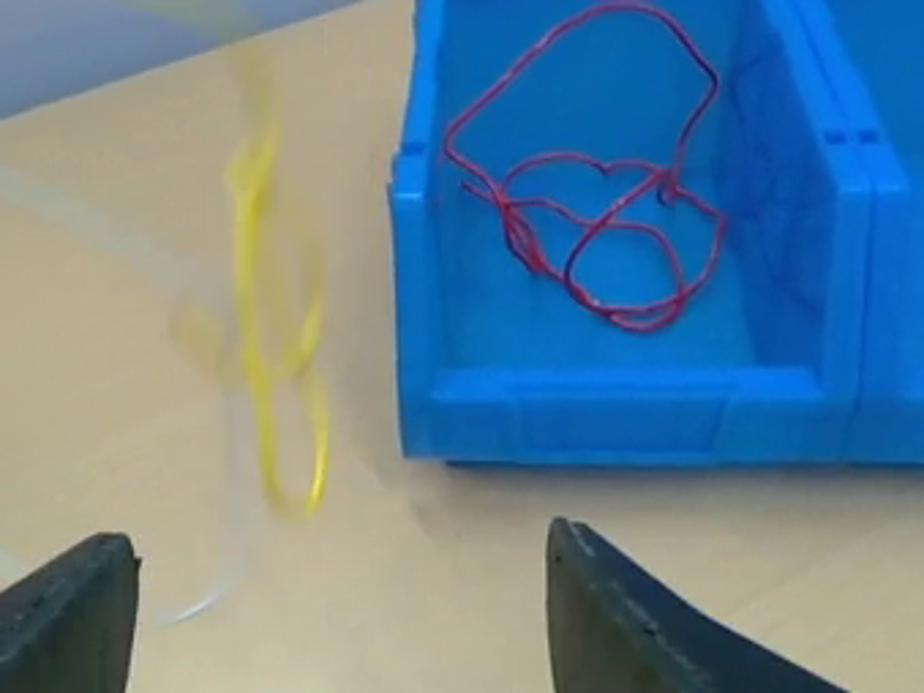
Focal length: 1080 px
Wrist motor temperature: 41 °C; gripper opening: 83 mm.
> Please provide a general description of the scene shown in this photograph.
A blue plastic bin holding a tangled red wire stands on a light tan surface, with part of another blue bin beside it at the right. To the left, a looped yellow strand and a pale, translucent strand appear blurred. Two dark gripper fingers are visible along the bottom edge.
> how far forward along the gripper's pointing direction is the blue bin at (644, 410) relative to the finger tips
5.9 inches
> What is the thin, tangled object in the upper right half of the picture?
It is a red wire or cord.
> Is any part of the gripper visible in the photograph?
Yes, it is.
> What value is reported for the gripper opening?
The reported gripper opening is 83 mm.
